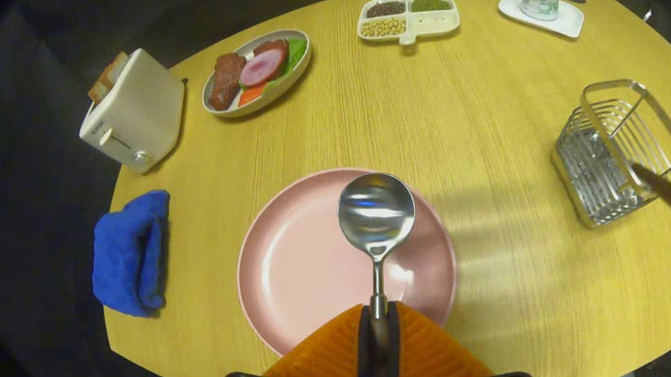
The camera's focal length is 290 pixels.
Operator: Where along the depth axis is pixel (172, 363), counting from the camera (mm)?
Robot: 297
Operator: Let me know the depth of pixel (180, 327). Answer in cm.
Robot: 31.4
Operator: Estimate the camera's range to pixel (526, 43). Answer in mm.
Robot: 288
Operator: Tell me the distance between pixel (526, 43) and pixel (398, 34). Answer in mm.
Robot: 184
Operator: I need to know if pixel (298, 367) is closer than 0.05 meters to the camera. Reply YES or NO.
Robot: NO.
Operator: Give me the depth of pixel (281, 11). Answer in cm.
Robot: 53.8
